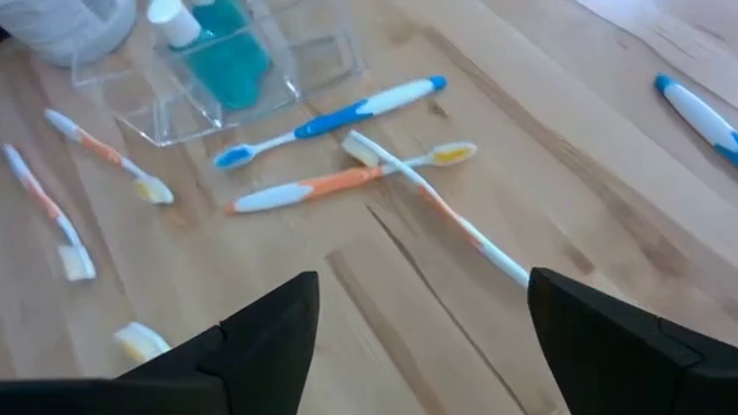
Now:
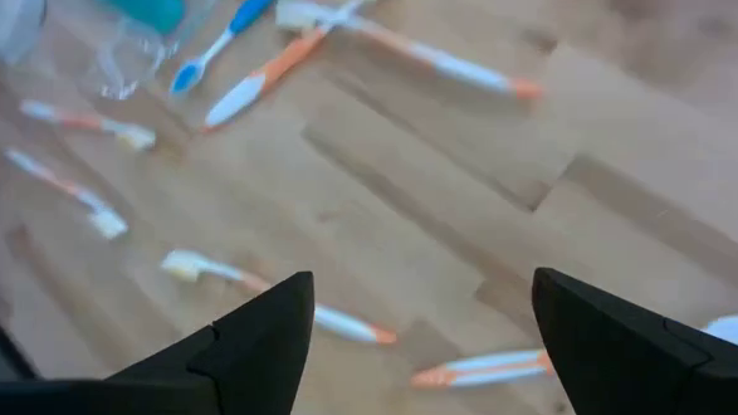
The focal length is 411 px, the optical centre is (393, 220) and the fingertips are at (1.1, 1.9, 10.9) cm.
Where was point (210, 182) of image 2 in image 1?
[210, 265]
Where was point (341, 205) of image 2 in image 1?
[339, 341]
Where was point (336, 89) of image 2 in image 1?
[378, 227]
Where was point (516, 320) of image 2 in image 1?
out of view
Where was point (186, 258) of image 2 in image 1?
[148, 336]
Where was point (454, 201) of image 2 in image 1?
[457, 383]
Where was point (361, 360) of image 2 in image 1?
out of view
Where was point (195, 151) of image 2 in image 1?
[210, 227]
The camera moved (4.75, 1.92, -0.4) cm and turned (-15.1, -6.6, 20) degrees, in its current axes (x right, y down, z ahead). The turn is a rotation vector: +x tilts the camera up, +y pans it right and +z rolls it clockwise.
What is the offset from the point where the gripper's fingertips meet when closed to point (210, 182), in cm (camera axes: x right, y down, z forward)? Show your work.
Same point in image 1: (210, 265)
Lens distortion: small
With the camera's turn undone = (210, 265) rotated by (15.1, 6.6, -20) degrees = (272, 208)
Parallax in x = 272 - 210 = 62 px
Pixels from centre = 272 - 393 = -121 px
Depth = (focal length * move right - pixels from centre * move ahead) / parallax = (411 * 4.75 - (-121) * (-0.4)) / 62 = (1952.25 - 48.4) / 62 = 1903.85 / 62 = 30.7 cm
Right of the camera = (x - centre x) * depth / focal length = (210 - 393) * 30.7 / 411 = -13.7 cm
Down from the camera = (y - centre y) * depth / focal length = (182 - 220) * 30.7 / 411 = -2.8 cm
From the fingertips = (right, down, depth) - fingertips = (-13.7, -2.8, 30.7) - (1.1, 1.9, 10.9) = (-14.8, -4.7, 19.8) cm
Between the fingers? no
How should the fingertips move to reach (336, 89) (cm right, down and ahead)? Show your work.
Same point in image 1: (378, 227)
Lens distortion: small
With the camera's turn undone = (378, 227) rotated by (15.1, 6.6, -20) degrees = (409, 115)
Parallax in x = 409 - 336 = 73 px
Pixels from centre = 409 - 393 = 16 px
Depth = (focal length * move right - pixels from centre * move ahead) / parallax = (411 * 4.75 - 16 * (-0.4)) / 73 = (1952.25 - (-6.4)) / 73 = 1958.65 / 73 = 26.8 cm
Right of the camera = (x - centre x) * depth / focal length = (336 - 393) * 26.8 / 411 = -3.7 cm
Down from the camera = (y - centre y) * depth / focal length = (89 - 220) * 26.8 / 411 = -8.5 cm
From the fingertips = (right, down, depth) - fingertips = (-3.7, -8.5, 26.8) - (1.1, 1.9, 10.9) = (-4.8, -10.4, 15.9) cm
Between the fingers? no
